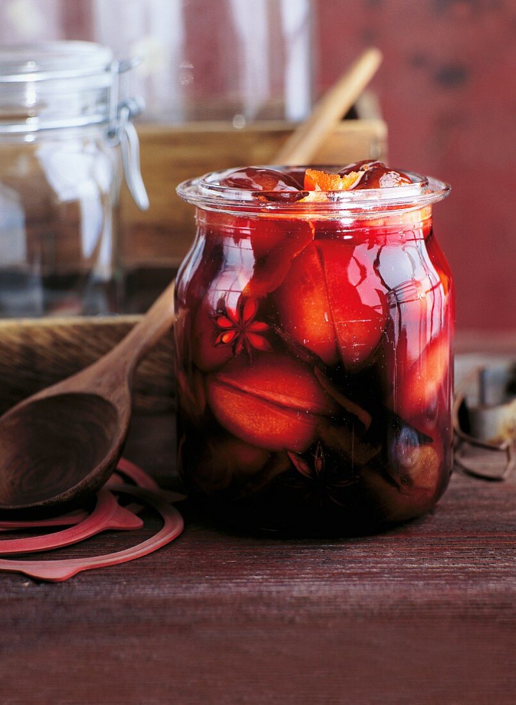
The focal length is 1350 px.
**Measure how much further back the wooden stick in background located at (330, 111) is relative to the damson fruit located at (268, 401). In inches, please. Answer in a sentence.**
With the damson fruit located at (268, 401) set to zero depth, the wooden stick in background located at (330, 111) sits at 8.0 inches.

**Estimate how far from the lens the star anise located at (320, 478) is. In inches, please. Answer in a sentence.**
The star anise located at (320, 478) appears at a camera distance of 19.8 inches.

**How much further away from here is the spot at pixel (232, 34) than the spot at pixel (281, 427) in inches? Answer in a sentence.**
The spot at pixel (232, 34) is farther from the camera than the spot at pixel (281, 427) by 14.8 inches.

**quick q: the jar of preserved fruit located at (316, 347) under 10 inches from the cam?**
no

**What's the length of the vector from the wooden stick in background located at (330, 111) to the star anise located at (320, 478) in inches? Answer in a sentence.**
Between the wooden stick in background located at (330, 111) and the star anise located at (320, 478), the distance is 10.4 inches.

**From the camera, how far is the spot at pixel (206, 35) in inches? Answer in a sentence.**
The camera is separated from the spot at pixel (206, 35) by 34.3 inches.

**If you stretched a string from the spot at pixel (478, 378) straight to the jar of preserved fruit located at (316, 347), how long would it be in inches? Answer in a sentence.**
Taking depth into account, the spot at pixel (478, 378) and the jar of preserved fruit located at (316, 347) are 7.2 inches apart.

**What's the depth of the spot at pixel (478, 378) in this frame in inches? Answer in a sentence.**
The camera sees the spot at pixel (478, 378) at a depth of 25.8 inches.

